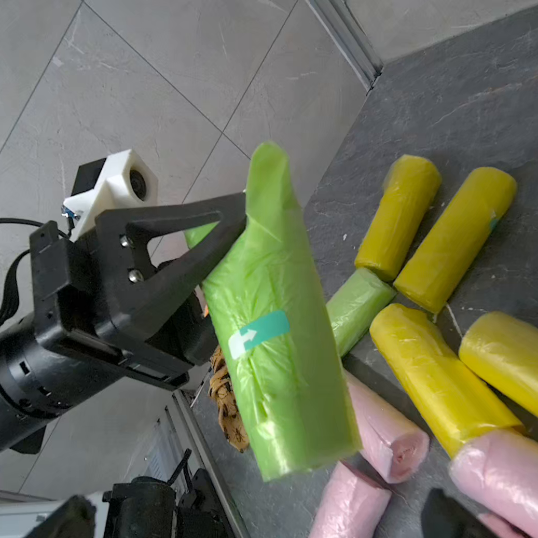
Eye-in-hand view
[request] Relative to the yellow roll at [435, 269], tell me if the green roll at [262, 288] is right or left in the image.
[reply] left
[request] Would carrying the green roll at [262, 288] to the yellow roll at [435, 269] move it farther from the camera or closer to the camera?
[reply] farther
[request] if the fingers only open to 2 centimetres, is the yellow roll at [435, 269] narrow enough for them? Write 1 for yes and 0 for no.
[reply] 0
